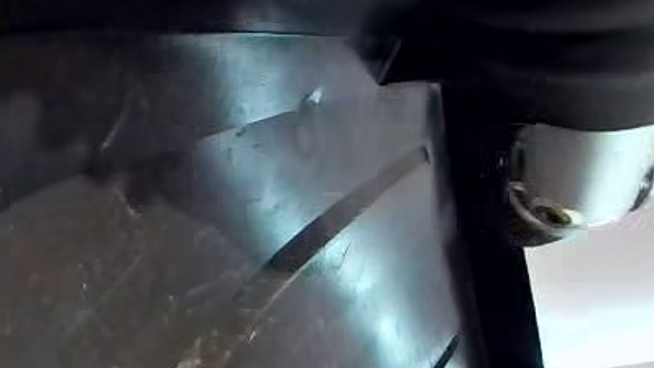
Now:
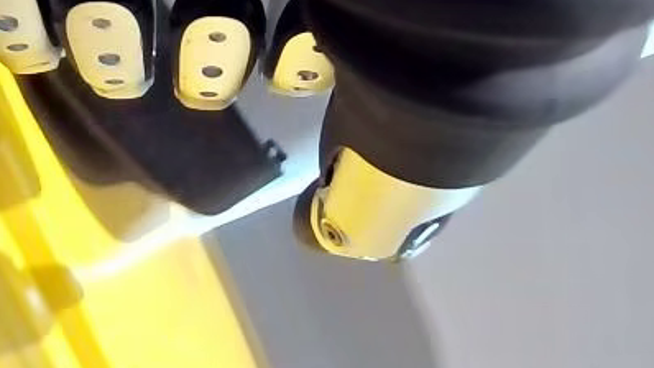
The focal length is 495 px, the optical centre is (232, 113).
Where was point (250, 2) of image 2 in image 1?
moved
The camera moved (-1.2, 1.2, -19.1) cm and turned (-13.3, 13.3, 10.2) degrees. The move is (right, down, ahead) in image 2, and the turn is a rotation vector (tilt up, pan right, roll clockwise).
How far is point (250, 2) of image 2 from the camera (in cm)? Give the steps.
Same point in image 1: it moved, so can't triangulate
Estimated depth ≈ 10.2 cm
